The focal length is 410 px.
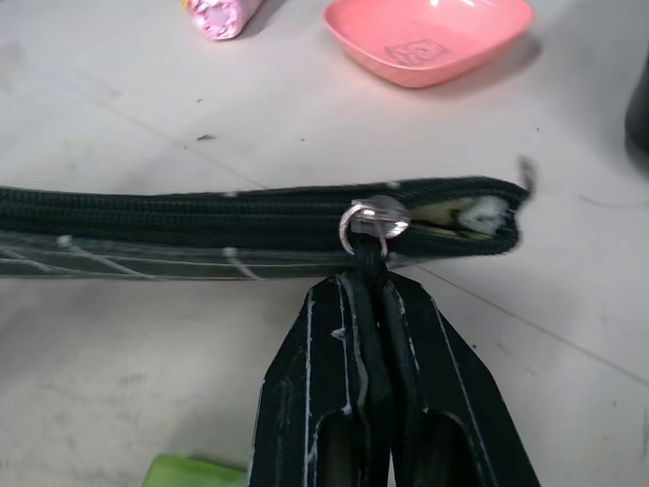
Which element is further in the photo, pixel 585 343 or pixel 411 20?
pixel 411 20

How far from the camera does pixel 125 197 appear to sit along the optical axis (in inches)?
3.19

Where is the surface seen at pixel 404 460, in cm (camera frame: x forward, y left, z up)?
(6.2, -1.2, -3.3)

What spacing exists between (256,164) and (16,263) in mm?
180

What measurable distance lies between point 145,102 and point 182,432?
0.855 ft

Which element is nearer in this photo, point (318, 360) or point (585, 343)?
point (318, 360)

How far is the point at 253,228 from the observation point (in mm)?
83

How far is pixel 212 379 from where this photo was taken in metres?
0.181

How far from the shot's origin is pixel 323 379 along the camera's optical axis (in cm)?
6.1

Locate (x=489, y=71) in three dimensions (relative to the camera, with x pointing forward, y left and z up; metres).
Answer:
(0.304, -0.123, 0.129)

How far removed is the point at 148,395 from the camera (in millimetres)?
179

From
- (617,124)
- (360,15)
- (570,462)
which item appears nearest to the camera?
(570,462)

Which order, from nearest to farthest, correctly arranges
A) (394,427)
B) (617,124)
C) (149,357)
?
(394,427), (149,357), (617,124)

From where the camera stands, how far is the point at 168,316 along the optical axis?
202 mm

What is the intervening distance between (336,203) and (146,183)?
8.55 inches

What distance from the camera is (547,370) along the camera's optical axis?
0.167 m

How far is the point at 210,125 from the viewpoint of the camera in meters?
0.296

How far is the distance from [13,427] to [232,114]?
0.228 metres

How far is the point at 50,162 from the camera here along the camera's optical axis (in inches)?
11.21

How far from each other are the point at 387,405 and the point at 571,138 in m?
0.259

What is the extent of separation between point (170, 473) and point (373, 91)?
26.8cm

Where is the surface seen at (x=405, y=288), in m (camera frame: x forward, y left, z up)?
(0.083, -0.016, -0.009)
